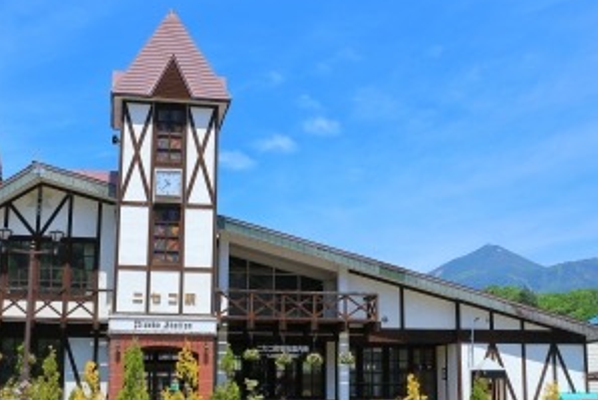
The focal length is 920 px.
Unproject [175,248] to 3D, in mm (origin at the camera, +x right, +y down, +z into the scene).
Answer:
(-3524, 1373, 26237)

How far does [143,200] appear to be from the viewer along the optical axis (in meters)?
26.2

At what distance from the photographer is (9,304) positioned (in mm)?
25648

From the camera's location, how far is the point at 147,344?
25.4 metres

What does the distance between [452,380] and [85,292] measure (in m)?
11.5

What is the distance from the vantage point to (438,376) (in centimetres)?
2947

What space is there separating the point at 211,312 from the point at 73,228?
4.96 metres

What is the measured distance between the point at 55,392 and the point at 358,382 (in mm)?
14982

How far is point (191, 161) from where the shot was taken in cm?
2669

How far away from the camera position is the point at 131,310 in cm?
2547

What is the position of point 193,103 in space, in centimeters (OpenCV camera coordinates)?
(-307, -280, 2678)

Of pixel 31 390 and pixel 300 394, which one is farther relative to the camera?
pixel 300 394

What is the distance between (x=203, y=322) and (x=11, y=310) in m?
5.45

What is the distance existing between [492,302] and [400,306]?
9.16 ft

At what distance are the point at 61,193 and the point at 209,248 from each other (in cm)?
484

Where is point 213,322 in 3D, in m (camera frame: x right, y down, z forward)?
(-2.38, 3.41, 25.62)

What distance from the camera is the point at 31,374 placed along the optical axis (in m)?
26.0

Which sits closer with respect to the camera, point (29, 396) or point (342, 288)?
point (29, 396)

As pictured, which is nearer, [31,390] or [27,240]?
[31,390]

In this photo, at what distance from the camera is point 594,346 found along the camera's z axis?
123ft

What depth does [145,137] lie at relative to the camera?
26606 millimetres
